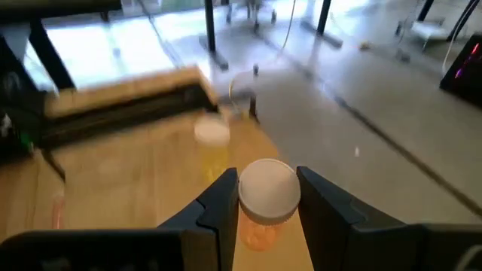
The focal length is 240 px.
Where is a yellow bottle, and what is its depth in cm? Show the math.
Location: (212, 137)
Edge pixels: (197, 149), (228, 147)
Size in the image = √((228 − 197)² + (149 − 147)²) = 31 px
Actual size ≈ 2.5 cm
Depth = focal length × actual size / size in the image = 240 × 2.5 / 31 = 19.4 cm
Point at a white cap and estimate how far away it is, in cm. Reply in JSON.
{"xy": [265, 187], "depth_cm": 9.5}
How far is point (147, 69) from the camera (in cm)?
228.0
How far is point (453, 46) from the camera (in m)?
2.735
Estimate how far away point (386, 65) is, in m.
2.460
